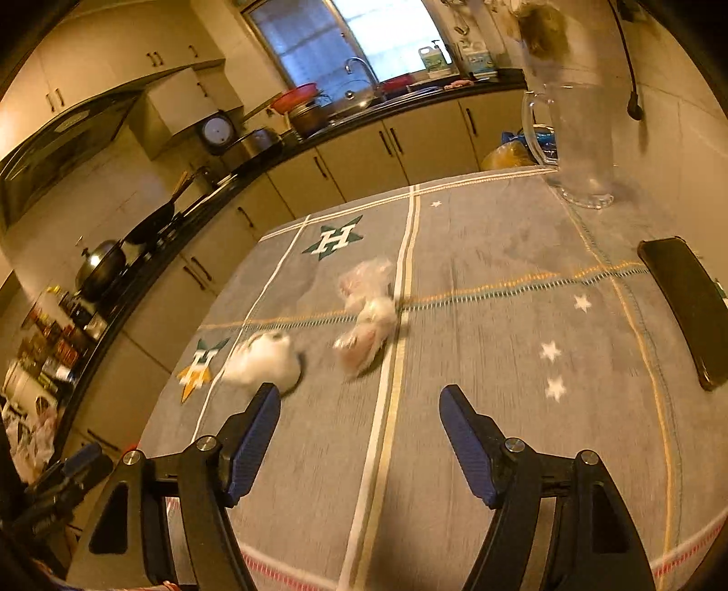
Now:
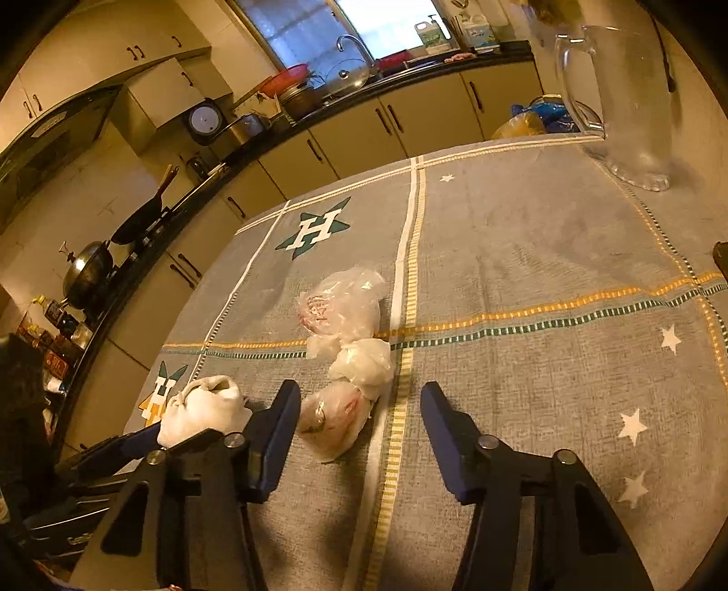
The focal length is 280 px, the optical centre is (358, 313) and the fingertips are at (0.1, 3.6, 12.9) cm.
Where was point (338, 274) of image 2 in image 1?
[363, 263]
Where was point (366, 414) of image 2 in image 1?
[380, 344]
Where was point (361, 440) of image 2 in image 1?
[376, 361]
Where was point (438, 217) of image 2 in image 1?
[428, 231]
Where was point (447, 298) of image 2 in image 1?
[430, 281]
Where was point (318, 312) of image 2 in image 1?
[354, 283]
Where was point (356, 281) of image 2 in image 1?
[377, 266]
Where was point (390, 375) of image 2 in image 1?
[394, 325]
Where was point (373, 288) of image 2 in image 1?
[387, 270]
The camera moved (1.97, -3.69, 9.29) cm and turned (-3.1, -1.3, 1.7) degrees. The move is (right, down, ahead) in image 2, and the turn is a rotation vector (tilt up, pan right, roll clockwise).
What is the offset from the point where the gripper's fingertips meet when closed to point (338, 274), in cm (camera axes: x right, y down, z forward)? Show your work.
In image 1: (363, 263)
Lens distortion: small
Corrected for the turn = (363, 263) rotated by (3.1, 1.3, -1.7) degrees = (368, 247)
Disparity in x = 368 - 338 = 30 px
Pixels from centre = 368 - 358 = 10 px
Depth = (focal length · move right - pixels from centre · move ahead) / disparity = (280 · 1.97 - 10 · 9.29) / 30 = (551.6 - 92.9) / 30 = 458.7 / 30 = 15.3 cm
Right of the camera = (x - centre x) · depth / focal length = (338 - 358) · 15.3 / 280 = -1.1 cm
Down from the camera = (y - centre y) · depth / focal length = (274 - 313) · 15.3 / 280 = -2.1 cm
Offset = (right, down, depth) - fingertips = (-1.1, -2.1, 15.3) - (0.1, 3.6, 12.9) = (-1.2, -5.7, 2.4) cm
Is that point where the fingertips would close? no
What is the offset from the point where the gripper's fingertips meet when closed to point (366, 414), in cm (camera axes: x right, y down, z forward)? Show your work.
In image 1: (380, 344)
Lens distortion: small
Corrected for the turn = (380, 344) rotated by (3.1, 1.3, -1.7) degrees = (387, 328)
Disparity in y = 328 - 414 = -86 px
Pixels from centre = 328 - 313 = 15 px
Depth = (focal length · move down - pixels from centre · move ahead) / disparity = (280 · (-3.69) - 15 · 9.29) / (-86) = (-1033.2 - 139.35) / (-86) = -1172.55 / (-86) = 13.6 cm
Right of the camera ≈ 0.4 cm
Down from the camera ≈ 5.2 cm
Offset = (right, down, depth) - fingertips = (0.4, 5.2, 13.6) - (0.1, 3.6, 12.9) = (0.3, 1.6, 0.7) cm
Is that point where the fingertips would close? maybe
